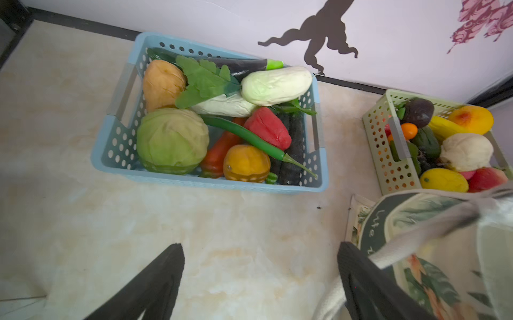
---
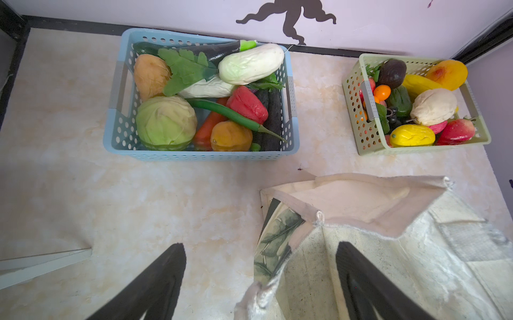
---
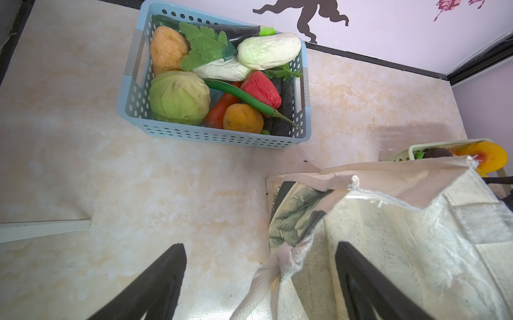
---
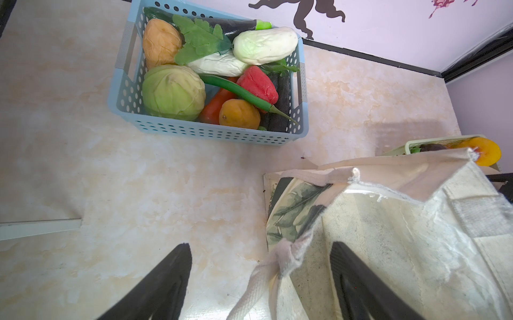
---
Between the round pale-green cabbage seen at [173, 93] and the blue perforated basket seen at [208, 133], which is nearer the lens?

the round pale-green cabbage

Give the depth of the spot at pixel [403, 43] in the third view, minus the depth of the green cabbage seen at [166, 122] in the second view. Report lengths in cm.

26 cm

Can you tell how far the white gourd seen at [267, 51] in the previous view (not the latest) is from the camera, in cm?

30 cm

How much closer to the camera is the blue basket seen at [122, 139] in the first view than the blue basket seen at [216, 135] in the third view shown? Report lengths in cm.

6 cm

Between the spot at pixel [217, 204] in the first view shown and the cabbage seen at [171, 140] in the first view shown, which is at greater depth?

the spot at pixel [217, 204] in the first view shown

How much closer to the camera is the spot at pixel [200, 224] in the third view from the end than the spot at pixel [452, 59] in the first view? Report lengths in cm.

15 cm

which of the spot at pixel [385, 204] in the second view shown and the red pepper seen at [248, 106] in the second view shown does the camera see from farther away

the red pepper seen at [248, 106] in the second view shown

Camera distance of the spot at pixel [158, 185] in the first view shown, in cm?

28 cm

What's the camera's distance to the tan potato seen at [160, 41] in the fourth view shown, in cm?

28 cm

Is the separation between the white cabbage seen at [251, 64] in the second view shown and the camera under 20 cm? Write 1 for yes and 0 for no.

0

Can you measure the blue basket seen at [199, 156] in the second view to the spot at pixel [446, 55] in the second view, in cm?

84 cm

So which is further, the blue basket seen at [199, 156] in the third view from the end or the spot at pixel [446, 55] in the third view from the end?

the spot at pixel [446, 55] in the third view from the end

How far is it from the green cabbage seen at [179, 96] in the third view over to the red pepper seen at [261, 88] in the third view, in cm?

14 cm

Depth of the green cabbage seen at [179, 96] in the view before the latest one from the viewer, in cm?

27 cm

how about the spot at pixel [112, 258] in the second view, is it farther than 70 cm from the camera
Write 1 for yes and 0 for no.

0

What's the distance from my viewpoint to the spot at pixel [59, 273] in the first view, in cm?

22 cm

